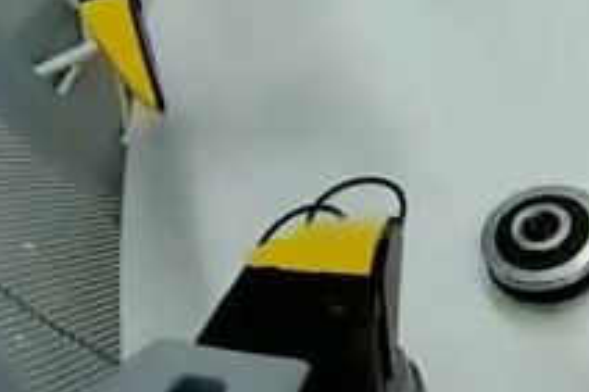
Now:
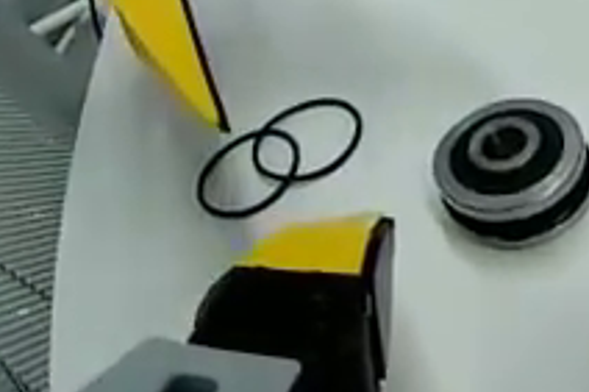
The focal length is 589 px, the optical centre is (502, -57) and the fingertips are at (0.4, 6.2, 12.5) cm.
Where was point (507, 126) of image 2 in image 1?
[543, 211]
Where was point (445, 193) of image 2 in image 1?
[488, 264]
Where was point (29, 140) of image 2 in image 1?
[30, 172]
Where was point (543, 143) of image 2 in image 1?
[573, 227]
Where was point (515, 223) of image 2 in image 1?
[547, 292]
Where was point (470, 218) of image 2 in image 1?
[509, 286]
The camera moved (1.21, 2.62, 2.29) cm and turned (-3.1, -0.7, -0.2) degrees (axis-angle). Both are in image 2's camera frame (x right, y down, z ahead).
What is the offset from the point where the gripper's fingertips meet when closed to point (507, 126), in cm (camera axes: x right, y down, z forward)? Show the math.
Match in image 1: (543, 211)
Lens distortion: too large to triangulate
Estimated depth ≈ 15.5 cm
Right of the camera ≈ 0.1 cm
Down from the camera ≈ 5.0 cm
Offset = (right, down, depth) - fingertips = (0.1, 5.0, 15.5) - (0.4, 6.2, 12.5) = (-0.3, -1.2, 3.0) cm
Between the fingers? no
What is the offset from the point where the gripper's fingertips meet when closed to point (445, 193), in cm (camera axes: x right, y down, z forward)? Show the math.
Match in image 1: (488, 264)
Lens distortion: noticeable, but triangulation still works here
Corrected for the turn = (488, 264) rotated by (3.1, 0.7, 0.2) degrees = (494, 224)
Shift in x = 494 - 445 = 49 px
Pixels from centre = 494 - 502 = -8 px
Depth = (focal length × move right - pixels from centre × move ahead) / shift = (589 × 1.21 - (-8) × 2.29) / 49 = (712.69 - (-18.32)) / 49 = 731.01 / 49 = 14.9 cm
Right of the camera ≈ -1.5 cm
Down from the camera ≈ 6.8 cm
Offset = (right, down, depth) - fingertips = (-1.5, 6.8, 14.9) - (0.4, 6.2, 12.5) = (-1.9, 0.6, 2.4) cm
Between the fingers? no
